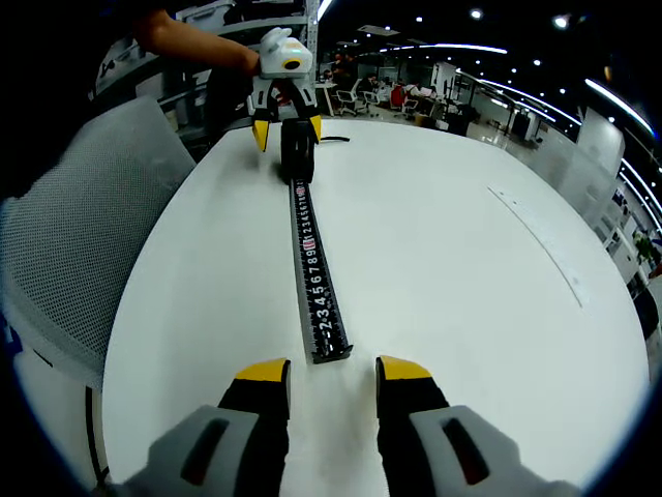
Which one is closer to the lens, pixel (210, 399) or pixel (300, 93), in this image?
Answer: pixel (210, 399)
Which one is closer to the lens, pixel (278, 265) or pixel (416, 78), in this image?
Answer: pixel (278, 265)
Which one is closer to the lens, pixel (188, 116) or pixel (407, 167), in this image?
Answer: pixel (407, 167)
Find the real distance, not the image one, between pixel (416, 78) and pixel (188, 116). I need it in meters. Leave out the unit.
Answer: 5.434
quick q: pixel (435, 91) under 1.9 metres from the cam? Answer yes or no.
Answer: no
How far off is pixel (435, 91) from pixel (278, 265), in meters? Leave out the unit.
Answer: 5.847
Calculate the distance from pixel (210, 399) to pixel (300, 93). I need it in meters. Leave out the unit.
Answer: 0.386
